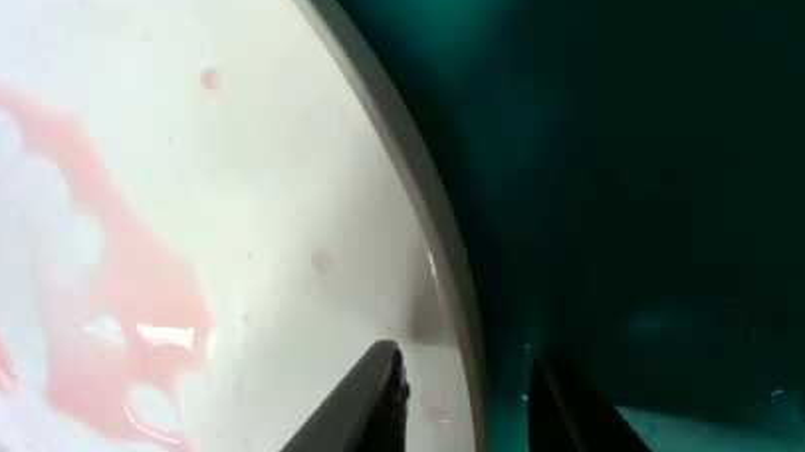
Operator: What advance is still needed to bring the fingertips level with the white plate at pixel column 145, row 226? No need to be exact.
Robot: approximately 3cm
Operator: what's the side-to-side gap from the fingers to the white plate
No need to be exact.
Robot: left by 6cm
